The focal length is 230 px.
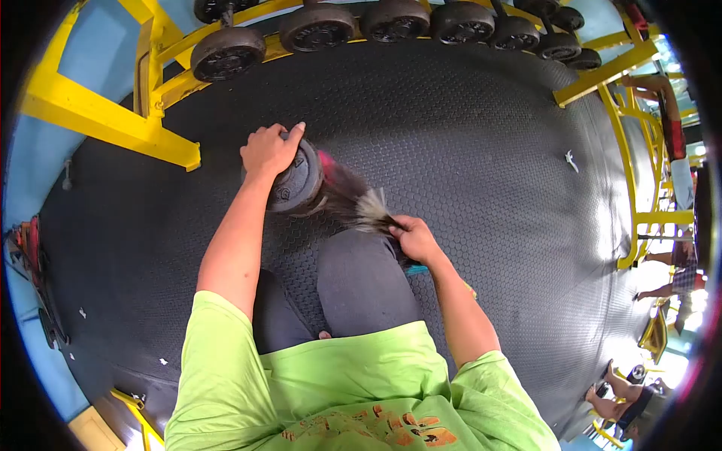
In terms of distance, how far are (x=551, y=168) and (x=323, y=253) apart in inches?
37.13

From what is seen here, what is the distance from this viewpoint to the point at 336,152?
634mm

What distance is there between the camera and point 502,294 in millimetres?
663

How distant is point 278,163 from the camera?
1.190 ft

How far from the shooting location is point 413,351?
306 millimetres

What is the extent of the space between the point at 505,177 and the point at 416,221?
1.554 ft

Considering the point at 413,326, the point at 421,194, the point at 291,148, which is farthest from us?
the point at 421,194

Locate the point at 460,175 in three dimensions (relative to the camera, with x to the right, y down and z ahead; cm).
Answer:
(30.6, -13.3, 65.2)

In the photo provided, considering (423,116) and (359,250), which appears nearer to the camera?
(359,250)

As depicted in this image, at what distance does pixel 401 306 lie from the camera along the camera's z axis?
329 millimetres

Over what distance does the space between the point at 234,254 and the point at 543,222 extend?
96.3cm

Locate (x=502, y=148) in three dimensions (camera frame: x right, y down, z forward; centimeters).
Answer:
(49.8, -24.8, 67.3)

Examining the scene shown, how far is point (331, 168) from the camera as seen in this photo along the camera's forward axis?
1.534ft

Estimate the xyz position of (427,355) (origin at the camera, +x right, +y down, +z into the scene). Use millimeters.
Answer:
(106, 214, 307)

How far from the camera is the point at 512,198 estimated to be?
671 millimetres

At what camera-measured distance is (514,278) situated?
2.190ft

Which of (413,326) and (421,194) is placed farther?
(421,194)

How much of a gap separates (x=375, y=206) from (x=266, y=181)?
204 millimetres

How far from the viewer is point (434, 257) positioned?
0.384 metres

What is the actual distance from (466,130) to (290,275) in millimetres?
702

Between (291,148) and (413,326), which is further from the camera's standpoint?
(291,148)

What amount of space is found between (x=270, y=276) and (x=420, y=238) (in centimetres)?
32.3

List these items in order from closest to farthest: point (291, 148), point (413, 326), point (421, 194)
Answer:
point (413, 326) → point (291, 148) → point (421, 194)
